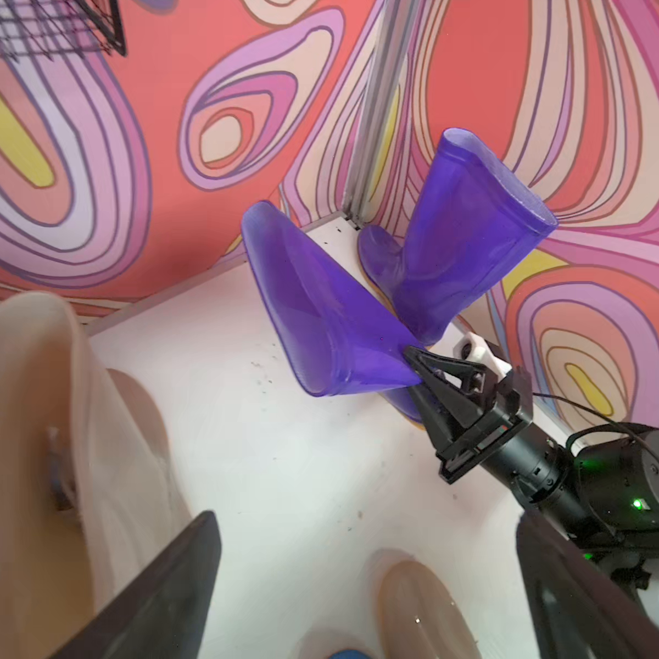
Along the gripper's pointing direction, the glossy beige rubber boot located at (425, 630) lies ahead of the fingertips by 12.7 centimeters.
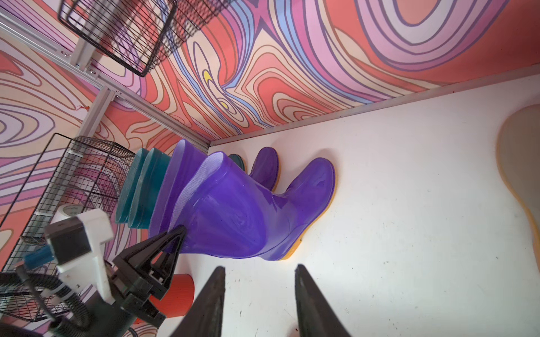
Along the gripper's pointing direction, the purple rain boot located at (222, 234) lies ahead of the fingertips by 16.2 centimeters.
